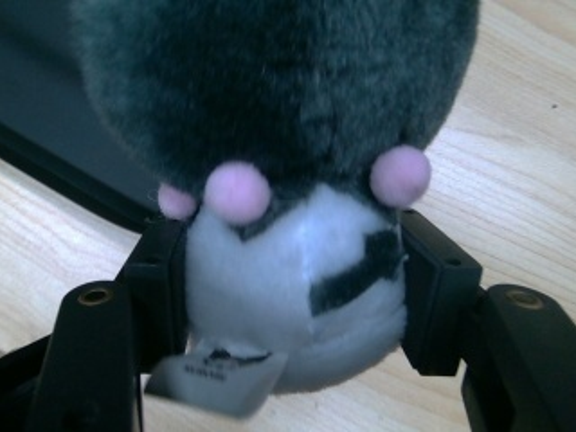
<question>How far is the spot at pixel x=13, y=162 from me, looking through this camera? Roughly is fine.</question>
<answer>Along the camera's viewing axis, the spot at pixel x=13, y=162 is 20 cm out.</answer>
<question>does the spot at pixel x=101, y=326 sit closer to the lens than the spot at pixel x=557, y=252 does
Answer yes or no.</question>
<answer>yes</answer>
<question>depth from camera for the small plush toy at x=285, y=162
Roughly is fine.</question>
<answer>The depth of the small plush toy at x=285, y=162 is 7 cm.</answer>
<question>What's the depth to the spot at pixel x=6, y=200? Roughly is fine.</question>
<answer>The z-distance from the camera to the spot at pixel x=6, y=200 is 20 cm.</answer>
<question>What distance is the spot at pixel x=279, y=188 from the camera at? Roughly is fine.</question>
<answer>The spot at pixel x=279, y=188 appears at a camera distance of 7 cm.</answer>
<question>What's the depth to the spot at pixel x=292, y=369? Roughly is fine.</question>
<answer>The estimated depth of the spot at pixel x=292, y=369 from the camera is 8 cm.</answer>
